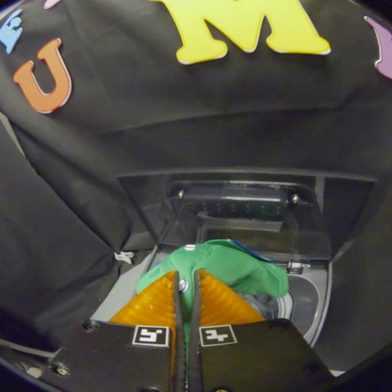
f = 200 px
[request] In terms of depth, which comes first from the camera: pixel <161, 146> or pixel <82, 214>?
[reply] pixel <161, 146>
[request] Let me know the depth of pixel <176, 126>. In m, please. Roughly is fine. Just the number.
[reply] 0.51
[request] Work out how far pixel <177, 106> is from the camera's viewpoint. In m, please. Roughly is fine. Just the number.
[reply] 0.46
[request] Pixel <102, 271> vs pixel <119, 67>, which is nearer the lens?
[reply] pixel <119, 67>
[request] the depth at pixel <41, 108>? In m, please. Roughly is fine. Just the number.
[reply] 0.47
